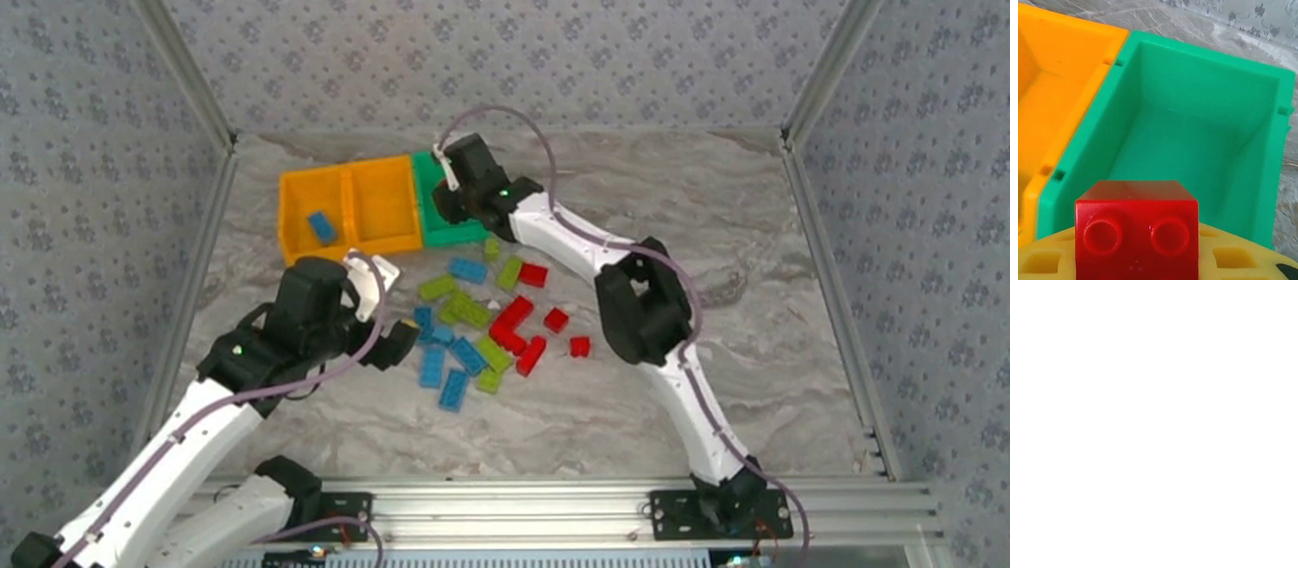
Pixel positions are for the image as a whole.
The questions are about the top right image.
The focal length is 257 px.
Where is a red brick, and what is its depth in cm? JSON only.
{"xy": [1136, 234], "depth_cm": 6.0}
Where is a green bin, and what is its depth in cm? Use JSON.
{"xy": [1211, 94], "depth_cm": 20.4}
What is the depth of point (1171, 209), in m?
0.061
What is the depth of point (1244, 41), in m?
0.290
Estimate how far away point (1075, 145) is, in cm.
15.4
